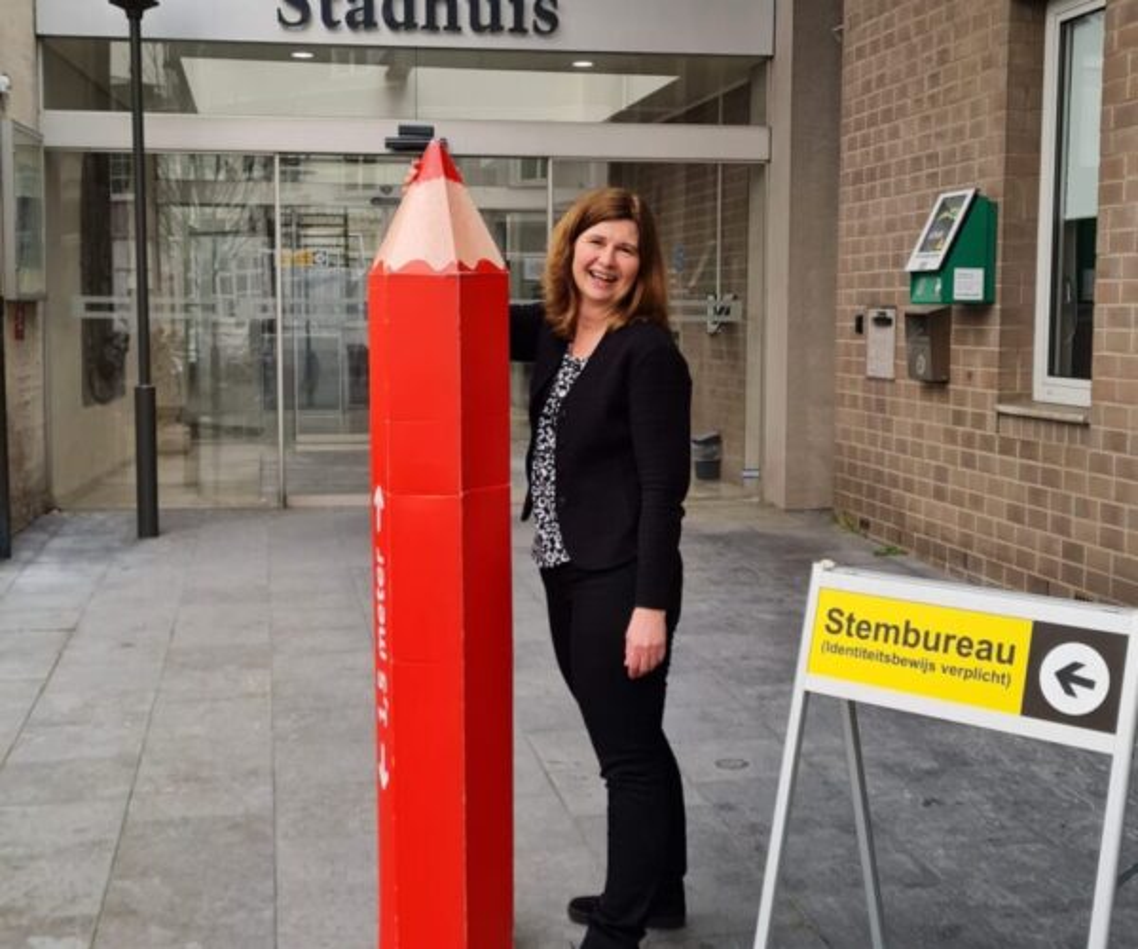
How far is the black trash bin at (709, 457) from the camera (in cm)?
1275.0
